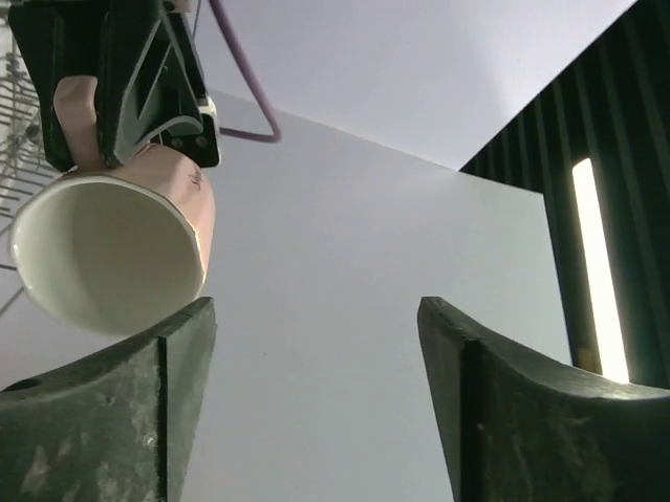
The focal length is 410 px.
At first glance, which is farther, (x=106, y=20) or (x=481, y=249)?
(x=481, y=249)

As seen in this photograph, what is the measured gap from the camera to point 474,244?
3.282ft

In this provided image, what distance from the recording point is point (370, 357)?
0.791m

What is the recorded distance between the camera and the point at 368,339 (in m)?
0.805

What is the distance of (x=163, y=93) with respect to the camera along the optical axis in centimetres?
24.0

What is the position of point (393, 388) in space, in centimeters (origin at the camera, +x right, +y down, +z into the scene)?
(11.2, 26.1, 78.1)

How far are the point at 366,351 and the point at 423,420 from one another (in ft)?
0.546

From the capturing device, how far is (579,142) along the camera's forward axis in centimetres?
206.7

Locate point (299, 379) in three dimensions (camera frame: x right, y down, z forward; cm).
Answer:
(-6.3, 22.9, 73.0)

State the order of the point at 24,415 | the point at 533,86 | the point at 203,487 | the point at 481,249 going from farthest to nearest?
1. the point at 481,249
2. the point at 533,86
3. the point at 203,487
4. the point at 24,415

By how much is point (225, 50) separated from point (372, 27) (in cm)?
30.1

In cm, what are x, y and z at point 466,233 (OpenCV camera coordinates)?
(32.0, -4.3, 100.6)

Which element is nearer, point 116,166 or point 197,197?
point 116,166

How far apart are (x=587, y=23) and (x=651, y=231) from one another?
0.977 meters

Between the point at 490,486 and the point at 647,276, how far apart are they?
1.579 m

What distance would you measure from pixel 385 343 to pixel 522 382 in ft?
2.500

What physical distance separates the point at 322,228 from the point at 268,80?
345 millimetres

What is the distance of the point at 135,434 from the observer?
0.283ft

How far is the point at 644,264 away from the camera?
1341mm

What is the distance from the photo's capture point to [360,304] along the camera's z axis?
0.831 metres

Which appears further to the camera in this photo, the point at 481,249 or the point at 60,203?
the point at 481,249

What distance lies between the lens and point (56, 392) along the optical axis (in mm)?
68

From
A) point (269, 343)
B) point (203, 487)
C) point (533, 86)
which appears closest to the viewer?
point (203, 487)
